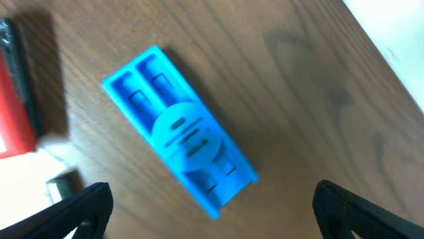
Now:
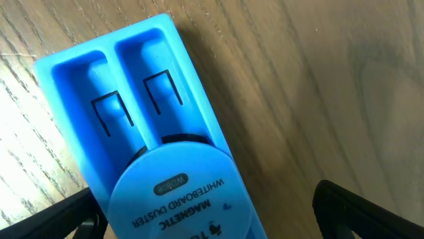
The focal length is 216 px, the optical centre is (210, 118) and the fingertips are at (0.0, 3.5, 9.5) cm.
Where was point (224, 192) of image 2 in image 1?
[204, 123]
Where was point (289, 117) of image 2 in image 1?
[237, 84]
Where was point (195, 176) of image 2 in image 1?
[188, 118]
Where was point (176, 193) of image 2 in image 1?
[181, 127]
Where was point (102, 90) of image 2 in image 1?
[131, 90]
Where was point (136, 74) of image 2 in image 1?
[146, 78]
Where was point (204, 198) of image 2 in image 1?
[195, 127]
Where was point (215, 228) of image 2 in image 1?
[204, 141]
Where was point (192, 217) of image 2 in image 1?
[192, 137]
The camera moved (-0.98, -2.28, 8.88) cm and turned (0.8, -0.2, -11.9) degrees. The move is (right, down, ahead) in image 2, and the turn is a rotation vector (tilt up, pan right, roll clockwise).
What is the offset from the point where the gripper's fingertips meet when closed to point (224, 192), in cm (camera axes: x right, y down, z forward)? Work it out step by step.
Match in image 1: (204, 123)
Lens distortion: small
Without the rotation = (204, 123) rotated by (-0.8, 0.2, 11.9) degrees = (204, 125)
Shift in y = 125 − 192 = -67 px
Pixels from centre = 125 − 118 = 7 px
Depth = (focal length × move down − pixels from centre × move ahead) / shift = (216 × (-2.28) − 7 × 8.88) / (-67) = (-492.48 − 62.16) / (-67) = -554.64 / (-67) = 8.3 cm
Right of the camera = (x − centre x) × depth / focal length = (224 − 210) × 8.3 / 216 = 0.5 cm
Down from the camera = (y − centre y) × depth / focal length = (192 − 118) × 8.3 / 216 = 2.8 cm
Offset = (right, down, depth) − fingertips = (0.5, 2.8, 8.3) − (0.0, 3.5, 9.5) = (0.5, -0.7, -1.2) cm
If I closed now, would that point be between the fingertips? maybe
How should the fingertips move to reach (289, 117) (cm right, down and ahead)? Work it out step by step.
Match in image 1: (237, 84)
Lens distortion: small
Without the rotation = (237, 84) rotated by (-0.8, 0.2, 11.9) degrees = (244, 93)
Shift in x = 244 − 289 = -45 px
Pixels from centre = 244 − 210 = 34 px
Depth = (focal length × move right − pixels from centre × move ahead) / shift = (216 × (-0.98) − 34 × 8.88) / (-45) = (-211.68 − 301.92) / (-45) = -513.6 / (-45) = 11.4 cm
Right of the camera = (x − centre x) × depth / focal length = (289 − 210) × 11.4 / 216 = 4.2 cm
Down from the camera = (y − centre y) × depth / focal length = (117 − 118) × 11.4 / 216 = -0.1 cm
Offset = (right, down, depth) − fingertips = (4.2, -0.1, 11.4) − (0.0, 3.5, 9.5) = (4.2, -3.6, 1.9) cm
If I closed now, would that point be between the fingertips? no
